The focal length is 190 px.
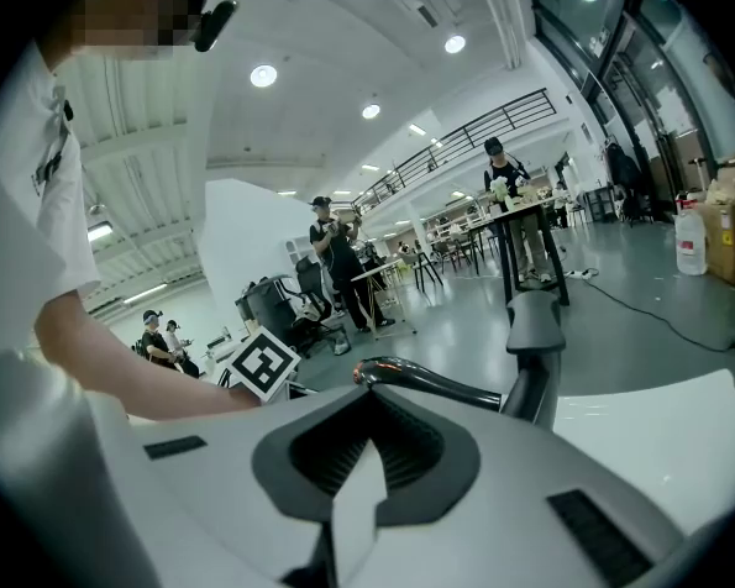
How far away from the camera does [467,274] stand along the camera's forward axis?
9.431ft

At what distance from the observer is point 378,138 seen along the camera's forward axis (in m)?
5.76

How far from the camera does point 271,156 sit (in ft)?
17.33

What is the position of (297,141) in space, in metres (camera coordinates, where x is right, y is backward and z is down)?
(-2.465, -5.047, -5.226)

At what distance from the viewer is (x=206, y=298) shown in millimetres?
4167

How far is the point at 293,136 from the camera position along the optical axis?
4.78 meters

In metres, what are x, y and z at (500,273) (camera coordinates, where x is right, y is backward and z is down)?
(1.851, -2.209, -0.279)

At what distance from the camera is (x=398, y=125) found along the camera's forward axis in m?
5.17

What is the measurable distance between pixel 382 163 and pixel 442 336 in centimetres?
829.9

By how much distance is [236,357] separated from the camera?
187mm

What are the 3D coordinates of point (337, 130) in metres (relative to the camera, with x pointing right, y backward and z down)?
(-1.064, -5.046, -5.609)

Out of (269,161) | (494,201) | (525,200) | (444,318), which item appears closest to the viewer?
(525,200)

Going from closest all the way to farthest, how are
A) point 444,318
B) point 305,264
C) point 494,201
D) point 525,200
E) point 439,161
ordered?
point 525,200, point 494,201, point 444,318, point 305,264, point 439,161

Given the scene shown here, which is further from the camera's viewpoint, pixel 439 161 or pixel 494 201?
pixel 439 161

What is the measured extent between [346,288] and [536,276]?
215.8 cm

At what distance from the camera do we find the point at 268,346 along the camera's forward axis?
0.685ft

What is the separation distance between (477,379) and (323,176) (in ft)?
29.79

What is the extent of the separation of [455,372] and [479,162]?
571.2cm

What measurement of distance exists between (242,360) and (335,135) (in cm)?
765.8

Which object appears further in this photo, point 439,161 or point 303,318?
point 439,161

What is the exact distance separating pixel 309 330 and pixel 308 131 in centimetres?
649.6

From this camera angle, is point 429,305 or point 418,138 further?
point 418,138

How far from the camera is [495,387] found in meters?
0.72
